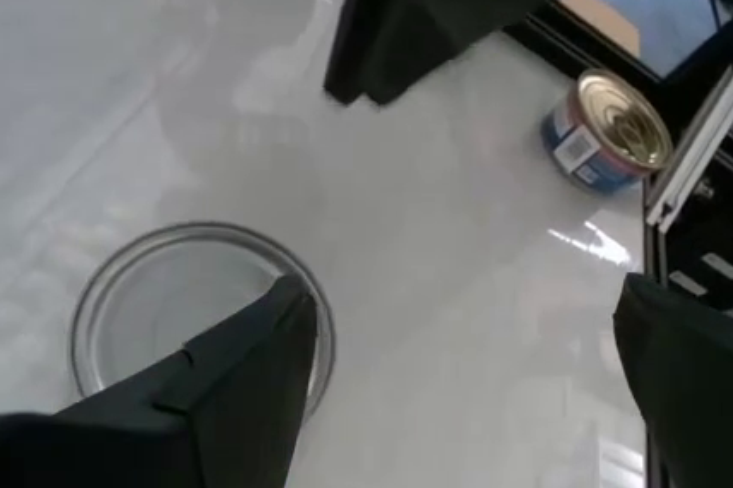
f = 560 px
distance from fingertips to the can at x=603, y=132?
28.5 cm.
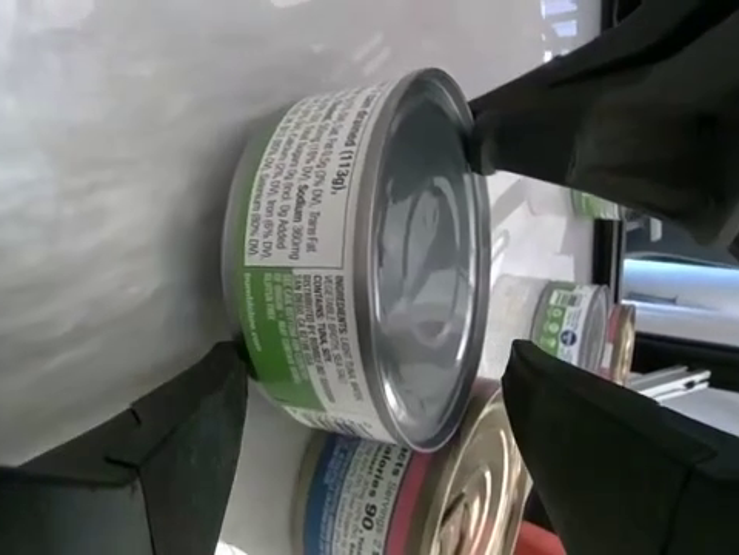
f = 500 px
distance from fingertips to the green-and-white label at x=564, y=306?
26.0 cm.
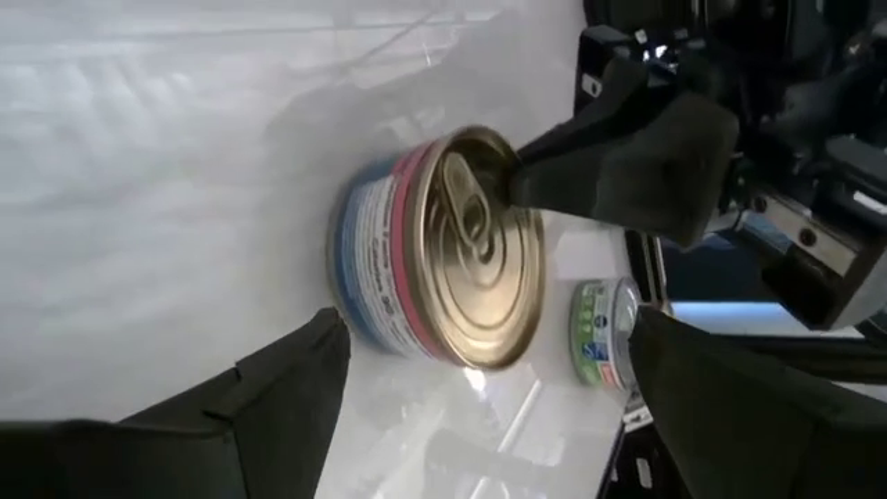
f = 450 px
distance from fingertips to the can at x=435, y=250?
3.8 cm.
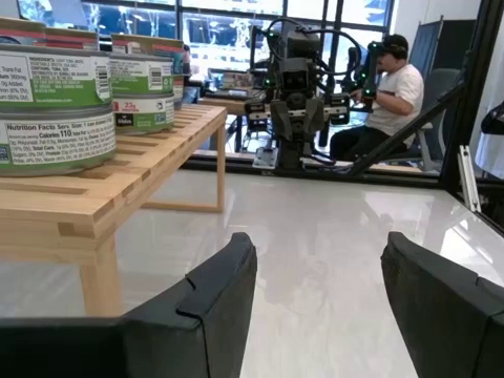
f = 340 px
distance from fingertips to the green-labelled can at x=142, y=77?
27.0 cm.
